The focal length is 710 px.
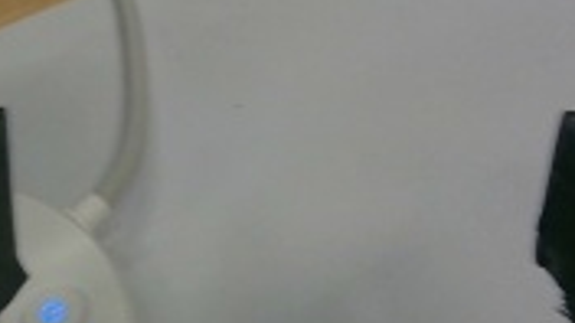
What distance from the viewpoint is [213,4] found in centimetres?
30.4

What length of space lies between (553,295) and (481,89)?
0.285 ft

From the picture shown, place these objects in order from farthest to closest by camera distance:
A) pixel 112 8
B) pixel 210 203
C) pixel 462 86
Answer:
1. pixel 112 8
2. pixel 462 86
3. pixel 210 203

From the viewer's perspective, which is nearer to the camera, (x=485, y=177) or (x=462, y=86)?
(x=485, y=177)

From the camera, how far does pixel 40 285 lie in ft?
0.582

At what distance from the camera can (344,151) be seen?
9.87 inches

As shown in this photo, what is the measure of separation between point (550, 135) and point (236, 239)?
0.385 ft

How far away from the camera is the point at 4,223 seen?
92 mm

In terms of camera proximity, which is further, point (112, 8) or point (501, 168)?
point (112, 8)

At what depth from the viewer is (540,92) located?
0.273 meters

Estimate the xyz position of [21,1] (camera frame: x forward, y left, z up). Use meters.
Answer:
(0.331, 0.130, 0.078)

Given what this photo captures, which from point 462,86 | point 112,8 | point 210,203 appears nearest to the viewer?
point 210,203

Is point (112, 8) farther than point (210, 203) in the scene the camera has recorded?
Yes

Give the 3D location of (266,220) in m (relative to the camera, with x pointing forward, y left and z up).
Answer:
(0.230, 0.008, -0.019)

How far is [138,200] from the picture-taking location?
234 mm

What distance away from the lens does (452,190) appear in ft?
0.790

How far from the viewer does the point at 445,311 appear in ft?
0.694

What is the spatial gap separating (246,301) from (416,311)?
0.049m

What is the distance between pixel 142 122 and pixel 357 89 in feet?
0.268

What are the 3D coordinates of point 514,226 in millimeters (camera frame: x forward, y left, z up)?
(232, -70, -20)

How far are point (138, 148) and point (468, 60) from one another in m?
0.133

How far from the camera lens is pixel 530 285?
0.218 meters

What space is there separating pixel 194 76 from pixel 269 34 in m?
0.039
